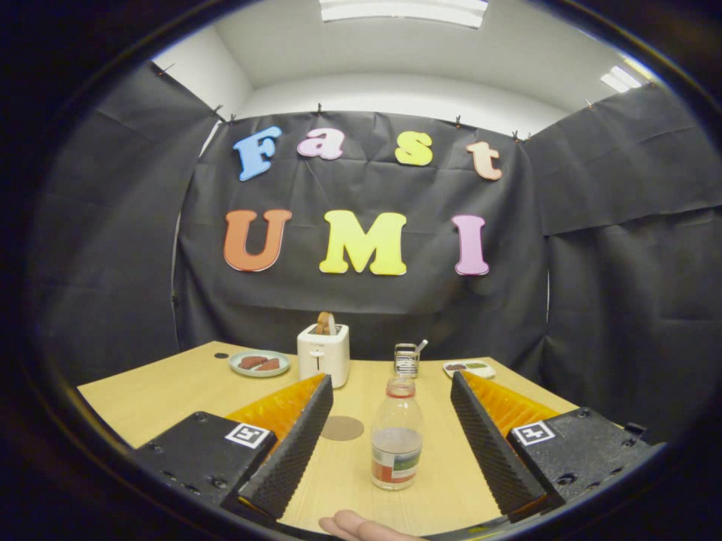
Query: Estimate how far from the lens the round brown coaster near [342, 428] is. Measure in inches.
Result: 15 inches
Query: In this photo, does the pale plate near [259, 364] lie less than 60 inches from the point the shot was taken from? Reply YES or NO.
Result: YES
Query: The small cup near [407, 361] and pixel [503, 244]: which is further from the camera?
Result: pixel [503, 244]
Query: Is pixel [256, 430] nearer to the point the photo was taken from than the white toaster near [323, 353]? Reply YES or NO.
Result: YES
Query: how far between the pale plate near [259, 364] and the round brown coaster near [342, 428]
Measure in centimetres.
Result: 39 centimetres
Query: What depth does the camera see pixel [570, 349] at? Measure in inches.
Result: 30 inches
